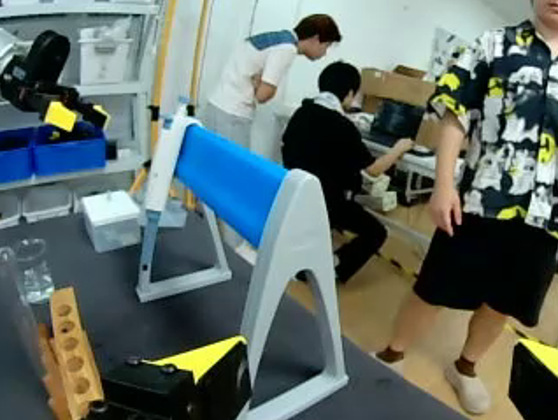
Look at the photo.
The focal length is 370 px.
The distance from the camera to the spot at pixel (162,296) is 0.6m.
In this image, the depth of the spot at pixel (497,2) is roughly 3.8m.
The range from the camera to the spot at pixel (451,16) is 3.7m.
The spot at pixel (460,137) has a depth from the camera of 0.9m.
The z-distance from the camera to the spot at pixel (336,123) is 1.7m.
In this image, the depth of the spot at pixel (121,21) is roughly 1.5m.
